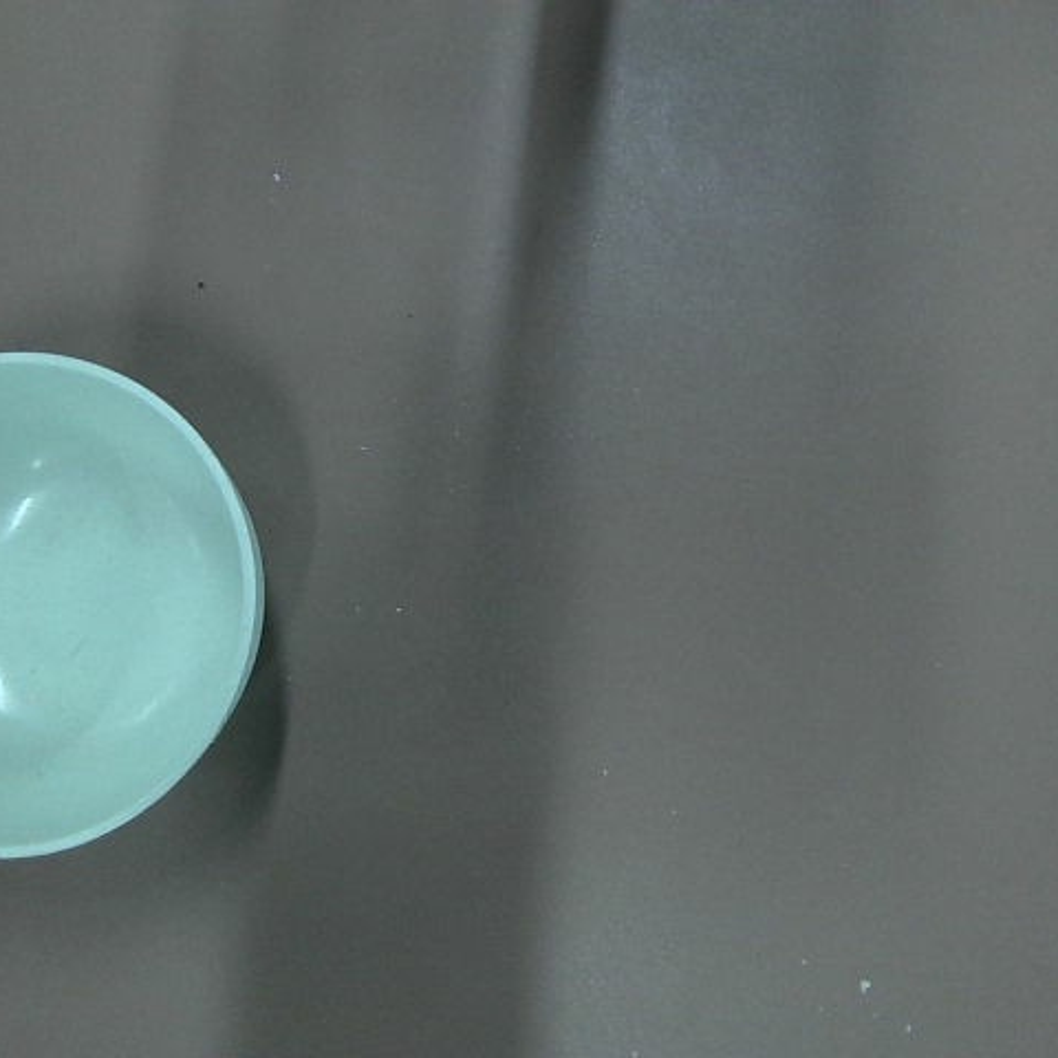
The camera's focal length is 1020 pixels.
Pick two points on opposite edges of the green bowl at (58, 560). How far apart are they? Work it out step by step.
True size ≈ 13.8 cm
Opposite edges: (56, 355), (56, 849)
Apparent size = 849 - 355 = 494 px
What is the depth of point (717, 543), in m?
0.325
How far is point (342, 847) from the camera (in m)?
0.321
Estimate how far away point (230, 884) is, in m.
0.321
